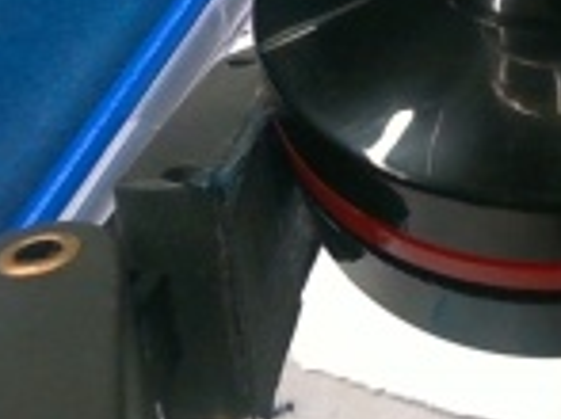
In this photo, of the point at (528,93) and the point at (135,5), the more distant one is the point at (135,5).
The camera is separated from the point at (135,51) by 198 mm.
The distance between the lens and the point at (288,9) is 87 mm.
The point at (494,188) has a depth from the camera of 67 mm.
